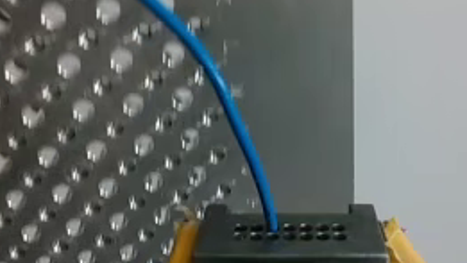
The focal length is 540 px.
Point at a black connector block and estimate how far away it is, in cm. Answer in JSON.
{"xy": [321, 258], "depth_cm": 10.9}
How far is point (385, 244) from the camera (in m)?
0.114
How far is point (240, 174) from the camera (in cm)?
24.6
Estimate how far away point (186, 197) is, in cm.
25.1
